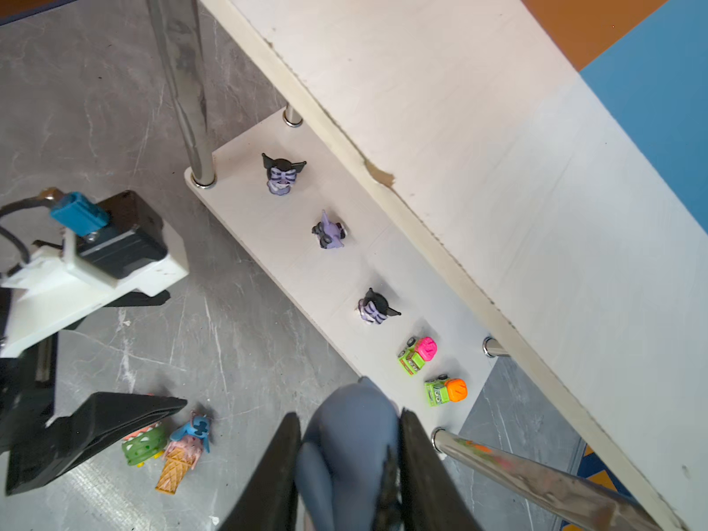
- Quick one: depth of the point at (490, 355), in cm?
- 47.9cm
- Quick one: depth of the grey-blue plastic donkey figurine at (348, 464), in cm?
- 7.7cm
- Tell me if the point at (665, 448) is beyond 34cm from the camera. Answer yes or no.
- No
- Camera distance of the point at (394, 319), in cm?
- 43.5cm
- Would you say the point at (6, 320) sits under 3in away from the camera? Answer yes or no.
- No
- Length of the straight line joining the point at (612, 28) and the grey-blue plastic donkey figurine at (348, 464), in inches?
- 19.0in
